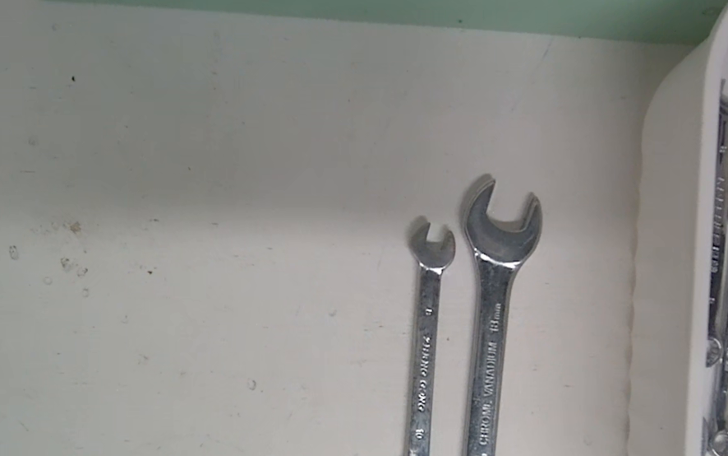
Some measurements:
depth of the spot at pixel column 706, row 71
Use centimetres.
Estimated at 19.1 cm.
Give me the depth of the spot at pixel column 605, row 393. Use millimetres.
That's 240 mm.
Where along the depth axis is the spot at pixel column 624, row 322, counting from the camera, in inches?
I'd say 9.6 in.
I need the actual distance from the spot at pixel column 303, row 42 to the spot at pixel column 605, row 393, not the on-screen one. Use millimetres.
The distance is about 199 mm.
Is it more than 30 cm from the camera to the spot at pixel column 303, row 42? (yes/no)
No.
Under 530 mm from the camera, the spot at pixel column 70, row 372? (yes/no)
Yes.
